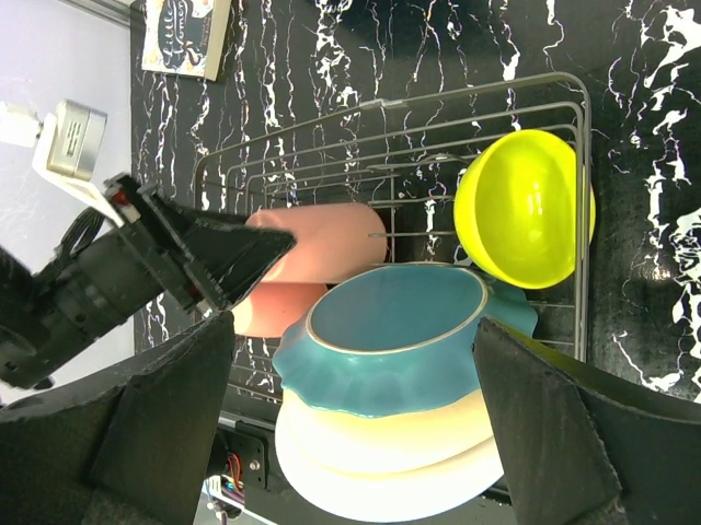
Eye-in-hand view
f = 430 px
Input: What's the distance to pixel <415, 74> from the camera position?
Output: roughly 45 centimetres
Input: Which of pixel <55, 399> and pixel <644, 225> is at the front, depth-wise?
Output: pixel <55, 399>
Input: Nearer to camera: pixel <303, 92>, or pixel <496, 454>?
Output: pixel <496, 454>
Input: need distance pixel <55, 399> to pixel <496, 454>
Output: roughly 26 centimetres
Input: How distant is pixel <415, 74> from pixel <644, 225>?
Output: roughly 26 centimetres
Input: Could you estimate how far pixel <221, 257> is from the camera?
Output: roughly 30 centimetres
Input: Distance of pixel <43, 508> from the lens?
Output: roughly 6 centimetres
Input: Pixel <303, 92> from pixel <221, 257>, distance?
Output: roughly 33 centimetres
